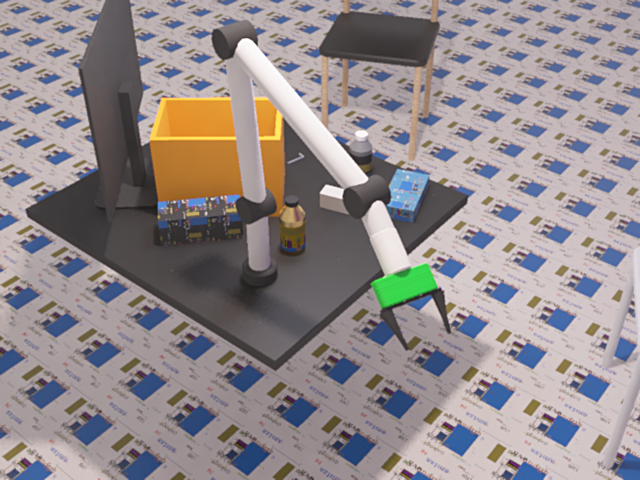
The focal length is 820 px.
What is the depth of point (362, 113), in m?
3.798
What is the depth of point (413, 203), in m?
2.009
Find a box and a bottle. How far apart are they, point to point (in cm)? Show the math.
Box: at (332, 199), depth ~ 202.8 cm
Bottle: at (292, 228), depth ~ 185.5 cm
Difference in the image plane ~ 11.9 cm
Depth difference = 202.8 - 185.5 = 17.3 cm
Distance = sqrt(difference in the image plane**2 + depth difference**2) = sqrt(11.9**2 + 17.3**2) = 21.0 cm
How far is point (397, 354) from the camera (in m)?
2.594
